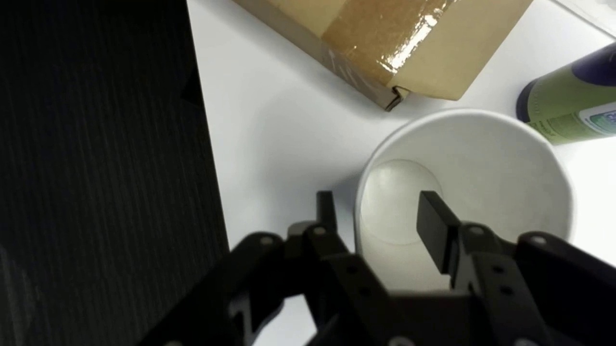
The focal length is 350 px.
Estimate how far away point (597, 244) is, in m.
0.258
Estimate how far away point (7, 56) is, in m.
1.000
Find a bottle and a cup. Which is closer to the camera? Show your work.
Bottle: at (572, 104), depth ≈ 20.9 cm
Cup: at (500, 158), depth ≈ 17.0 cm
Depths: 17.0 < 20.9
Closer to the camera: cup
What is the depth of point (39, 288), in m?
1.010
